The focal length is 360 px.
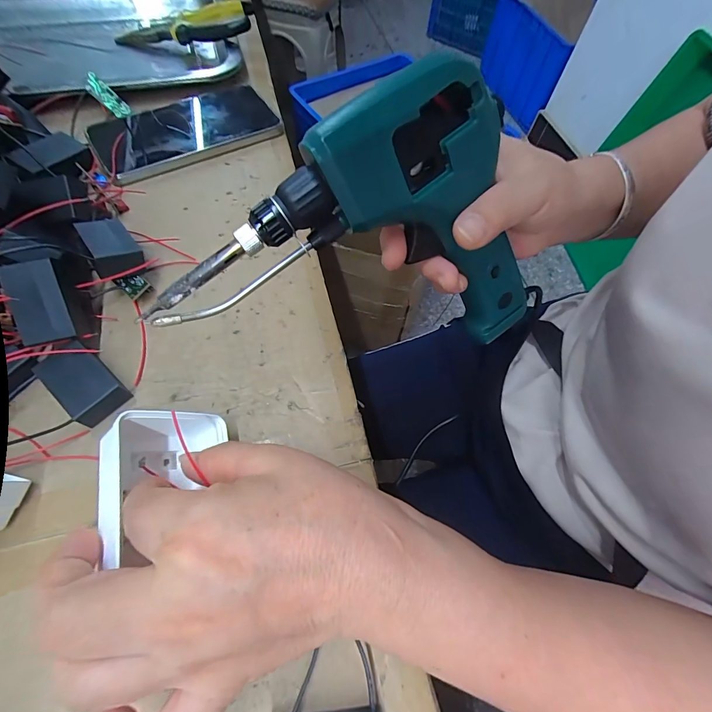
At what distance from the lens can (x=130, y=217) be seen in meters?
0.299

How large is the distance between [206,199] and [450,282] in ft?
0.758

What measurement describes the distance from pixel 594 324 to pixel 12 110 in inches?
18.44

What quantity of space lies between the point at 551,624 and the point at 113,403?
25.0cm

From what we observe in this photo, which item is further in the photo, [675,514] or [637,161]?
[637,161]

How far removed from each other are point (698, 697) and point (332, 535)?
148 millimetres

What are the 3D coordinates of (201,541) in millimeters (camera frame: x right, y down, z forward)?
(-48, 58, 114)

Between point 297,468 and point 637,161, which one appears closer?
point 297,468

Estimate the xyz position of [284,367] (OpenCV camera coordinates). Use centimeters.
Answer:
(-4.8, 0.8, 24.3)

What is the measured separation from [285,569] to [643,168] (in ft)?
1.133

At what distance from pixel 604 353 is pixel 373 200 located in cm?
18.8

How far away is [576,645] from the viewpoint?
0.140m

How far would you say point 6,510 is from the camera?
18.9 cm

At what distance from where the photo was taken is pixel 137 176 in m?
0.314

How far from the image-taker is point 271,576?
0.119m

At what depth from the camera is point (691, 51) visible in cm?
96.9

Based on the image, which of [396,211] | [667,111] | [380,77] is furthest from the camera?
[380,77]

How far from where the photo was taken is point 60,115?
354 millimetres

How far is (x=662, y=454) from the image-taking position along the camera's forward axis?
0.605ft

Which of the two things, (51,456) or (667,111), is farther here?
(667,111)

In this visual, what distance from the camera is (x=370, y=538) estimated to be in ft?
0.438

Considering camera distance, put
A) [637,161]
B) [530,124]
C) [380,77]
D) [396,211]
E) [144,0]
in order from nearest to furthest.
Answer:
[396,211]
[637,161]
[144,0]
[380,77]
[530,124]

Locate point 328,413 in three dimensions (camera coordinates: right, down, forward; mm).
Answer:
(-17, 36, 228)
